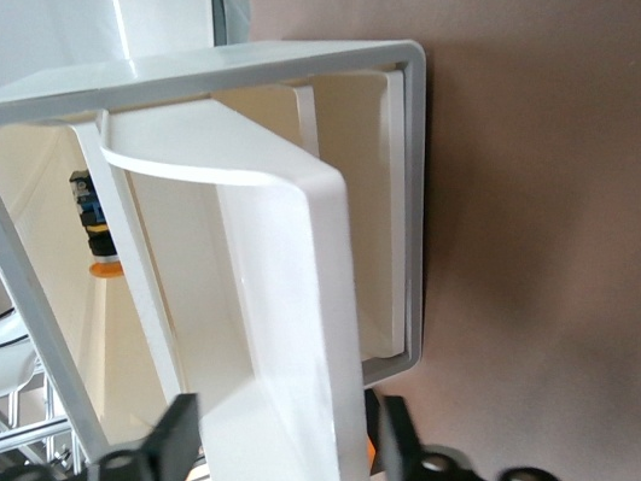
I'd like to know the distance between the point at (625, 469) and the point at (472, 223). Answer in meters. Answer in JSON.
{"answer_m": 0.17}

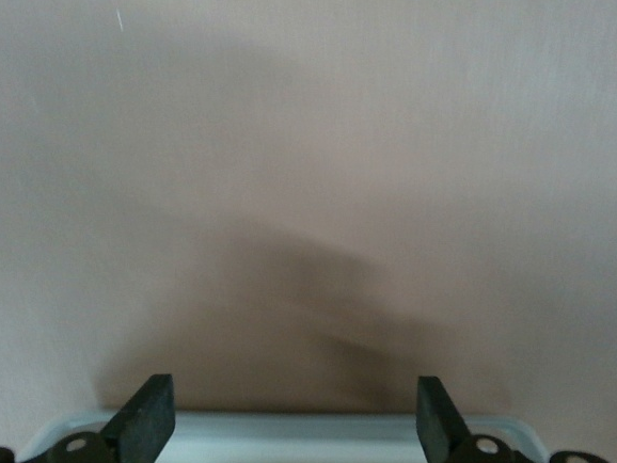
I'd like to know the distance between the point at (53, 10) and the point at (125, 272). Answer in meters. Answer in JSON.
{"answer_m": 0.12}

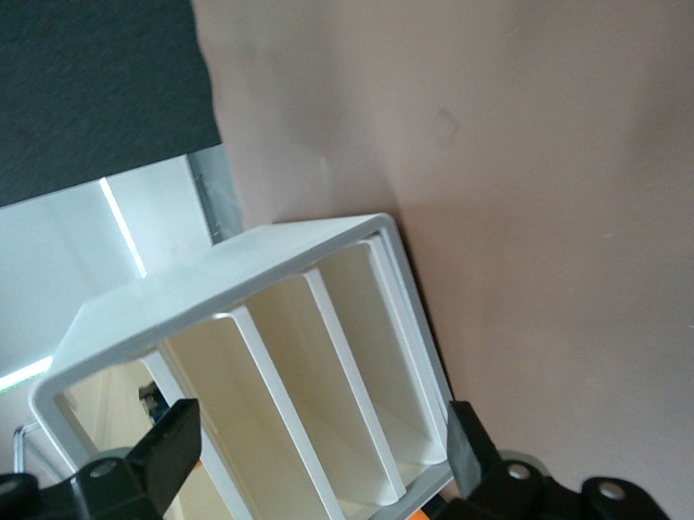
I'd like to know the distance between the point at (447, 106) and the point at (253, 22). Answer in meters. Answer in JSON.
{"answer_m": 0.29}

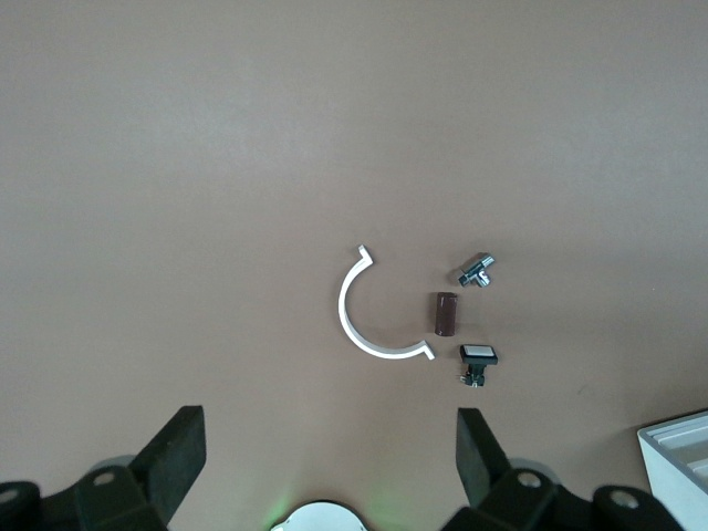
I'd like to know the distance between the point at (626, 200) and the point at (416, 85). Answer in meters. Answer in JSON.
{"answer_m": 0.34}

